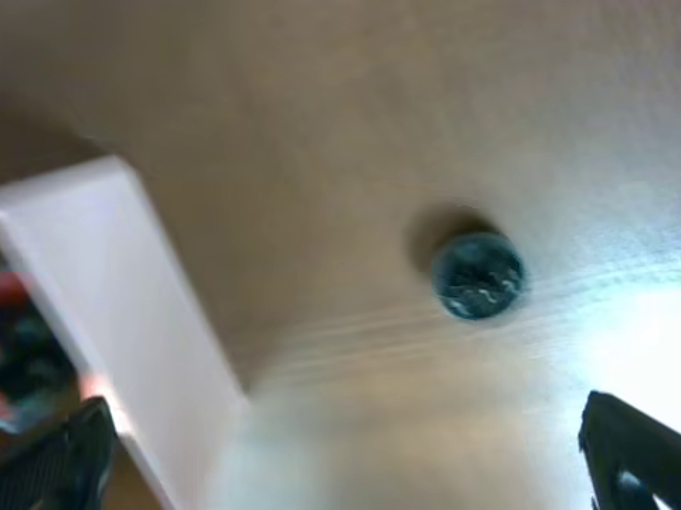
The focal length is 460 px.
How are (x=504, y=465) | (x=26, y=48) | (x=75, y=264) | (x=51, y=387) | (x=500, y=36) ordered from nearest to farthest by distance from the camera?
1. (x=75, y=264)
2. (x=500, y=36)
3. (x=26, y=48)
4. (x=51, y=387)
5. (x=504, y=465)

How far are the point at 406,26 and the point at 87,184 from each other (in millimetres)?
181

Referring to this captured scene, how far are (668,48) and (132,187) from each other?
11.49 inches

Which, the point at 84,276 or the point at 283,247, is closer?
the point at 84,276

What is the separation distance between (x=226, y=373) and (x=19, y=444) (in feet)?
0.827

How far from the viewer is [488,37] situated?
23.1 centimetres

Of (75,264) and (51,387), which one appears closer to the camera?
(75,264)

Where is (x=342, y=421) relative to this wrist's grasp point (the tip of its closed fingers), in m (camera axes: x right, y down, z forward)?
(0.003, 0.084, 0.233)

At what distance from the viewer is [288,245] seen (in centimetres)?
28.4

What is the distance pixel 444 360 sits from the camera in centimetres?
30.0

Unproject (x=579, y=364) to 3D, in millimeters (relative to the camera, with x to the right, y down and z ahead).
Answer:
(150, 69, 289)

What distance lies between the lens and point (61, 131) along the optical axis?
10.87 inches

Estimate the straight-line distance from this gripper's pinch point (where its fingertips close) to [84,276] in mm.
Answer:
169

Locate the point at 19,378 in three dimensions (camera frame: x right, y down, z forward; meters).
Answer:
(-0.199, 0.077, 0.281)

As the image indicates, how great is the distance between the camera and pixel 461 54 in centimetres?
23.5

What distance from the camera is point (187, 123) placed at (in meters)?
0.265

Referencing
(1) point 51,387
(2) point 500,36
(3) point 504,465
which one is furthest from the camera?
(3) point 504,465

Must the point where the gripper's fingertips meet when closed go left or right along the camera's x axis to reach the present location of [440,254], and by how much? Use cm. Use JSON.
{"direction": "right", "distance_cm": 6.0}

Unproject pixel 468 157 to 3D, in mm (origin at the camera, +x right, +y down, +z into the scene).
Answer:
(70, -53, 253)

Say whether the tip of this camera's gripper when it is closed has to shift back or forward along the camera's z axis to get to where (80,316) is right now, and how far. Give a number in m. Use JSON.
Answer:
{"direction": "forward", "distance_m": 0.109}

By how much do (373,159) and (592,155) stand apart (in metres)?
0.116

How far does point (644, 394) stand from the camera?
0.953 ft

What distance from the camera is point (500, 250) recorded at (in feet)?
0.809

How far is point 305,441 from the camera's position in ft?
1.110

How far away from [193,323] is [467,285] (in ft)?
0.557

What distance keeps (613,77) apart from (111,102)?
10.77 inches

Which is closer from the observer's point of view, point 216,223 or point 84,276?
point 84,276
